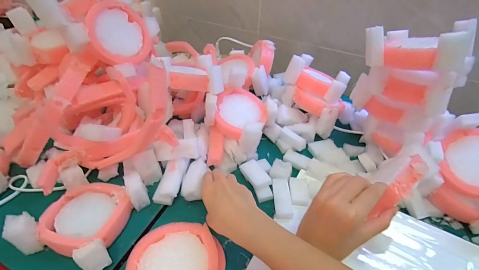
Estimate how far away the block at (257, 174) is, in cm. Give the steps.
Edges: (245, 162), (265, 186)
True span: about 5.0 cm
Span in pixels = sqrt((265 - 245)^2 + (186 - 162)^2) = 31 px
Focal length: about 270 px
Depth = focal length * true span / span in pixels = 270 * 5.0 / 31 = 43.5 cm
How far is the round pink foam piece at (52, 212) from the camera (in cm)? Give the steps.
Edges: (38, 219), (128, 219)
True span: about 12.3 cm
Span in pixels = 128 - 38 = 90 px
Depth = focal length * true span / span in pixels = 270 * 12.3 / 90 = 36.9 cm
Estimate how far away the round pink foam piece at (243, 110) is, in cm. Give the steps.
Edges: (215, 114), (267, 114)
True span: about 9.2 cm
Span in pixels = 267 - 215 = 52 px
Depth = focal length * true span / span in pixels = 270 * 9.2 / 52 = 47.8 cm
